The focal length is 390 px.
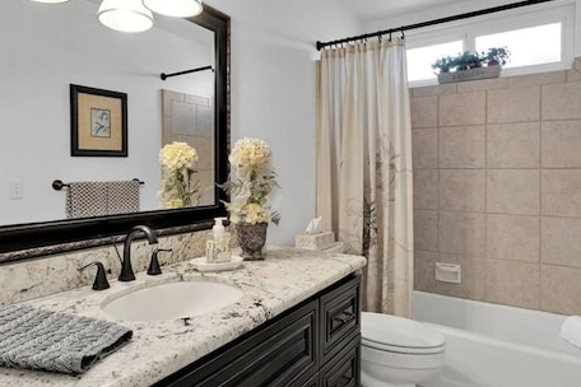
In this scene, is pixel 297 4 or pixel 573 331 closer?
pixel 573 331

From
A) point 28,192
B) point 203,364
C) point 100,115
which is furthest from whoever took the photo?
point 100,115

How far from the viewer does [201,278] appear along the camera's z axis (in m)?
1.29

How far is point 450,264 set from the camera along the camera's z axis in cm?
312

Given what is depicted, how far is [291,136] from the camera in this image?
2357mm

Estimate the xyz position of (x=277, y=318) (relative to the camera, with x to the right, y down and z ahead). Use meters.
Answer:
(-0.04, 0.34, 1.09)

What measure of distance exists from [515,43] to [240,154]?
2643 mm

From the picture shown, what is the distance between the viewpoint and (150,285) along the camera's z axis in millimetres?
1191

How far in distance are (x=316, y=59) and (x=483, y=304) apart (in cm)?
211

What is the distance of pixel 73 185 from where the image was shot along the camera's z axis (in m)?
1.13

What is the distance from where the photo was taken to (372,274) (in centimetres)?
259

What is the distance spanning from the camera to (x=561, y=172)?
2793 mm

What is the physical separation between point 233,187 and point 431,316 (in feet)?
7.18

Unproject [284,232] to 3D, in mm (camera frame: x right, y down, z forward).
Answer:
(-42, 221, 2282)

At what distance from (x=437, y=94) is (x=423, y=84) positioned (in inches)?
9.3

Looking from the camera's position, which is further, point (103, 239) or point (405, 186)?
point (405, 186)

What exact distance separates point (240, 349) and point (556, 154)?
108 inches

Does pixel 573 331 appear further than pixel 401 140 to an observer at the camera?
No

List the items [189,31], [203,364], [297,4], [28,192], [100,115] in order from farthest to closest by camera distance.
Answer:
[297,4]
[189,31]
[100,115]
[28,192]
[203,364]

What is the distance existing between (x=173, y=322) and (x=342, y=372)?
81 centimetres

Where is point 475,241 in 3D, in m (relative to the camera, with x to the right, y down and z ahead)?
(1.35, 0.34, 3.05)

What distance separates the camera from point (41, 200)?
3.44 ft

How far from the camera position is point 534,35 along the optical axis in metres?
3.04
